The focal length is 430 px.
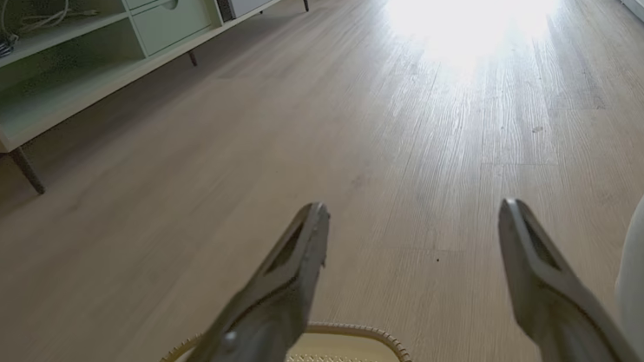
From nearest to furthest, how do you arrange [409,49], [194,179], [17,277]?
[17,277] < [194,179] < [409,49]

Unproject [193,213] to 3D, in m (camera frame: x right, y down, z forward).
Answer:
(-0.284, 0.070, 1.060)

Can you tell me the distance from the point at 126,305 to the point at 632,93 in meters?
1.333

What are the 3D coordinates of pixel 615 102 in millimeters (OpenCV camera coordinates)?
(818, -217, 1056)

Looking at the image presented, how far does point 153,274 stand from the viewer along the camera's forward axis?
35.96 inches

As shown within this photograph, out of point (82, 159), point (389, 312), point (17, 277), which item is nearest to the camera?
point (389, 312)

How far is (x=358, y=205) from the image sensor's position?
3.105 ft

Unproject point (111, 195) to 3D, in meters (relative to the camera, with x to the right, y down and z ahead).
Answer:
(-0.517, 0.032, 1.201)

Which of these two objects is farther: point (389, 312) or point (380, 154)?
point (380, 154)

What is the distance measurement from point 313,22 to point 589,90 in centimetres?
157.6

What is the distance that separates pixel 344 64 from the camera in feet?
5.514

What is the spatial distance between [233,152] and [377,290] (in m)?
0.669

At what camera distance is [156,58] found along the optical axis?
1539 millimetres

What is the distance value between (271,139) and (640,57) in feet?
4.065

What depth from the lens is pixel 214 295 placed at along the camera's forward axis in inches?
32.65

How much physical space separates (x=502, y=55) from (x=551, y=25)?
0.402 meters

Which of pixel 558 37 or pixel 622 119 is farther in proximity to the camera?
pixel 558 37

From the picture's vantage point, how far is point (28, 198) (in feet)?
4.203

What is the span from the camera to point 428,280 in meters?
0.735

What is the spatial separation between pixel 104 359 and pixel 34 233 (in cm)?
50.2

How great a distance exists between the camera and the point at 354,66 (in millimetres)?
1644

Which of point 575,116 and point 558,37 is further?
point 558,37

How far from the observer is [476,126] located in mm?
1114
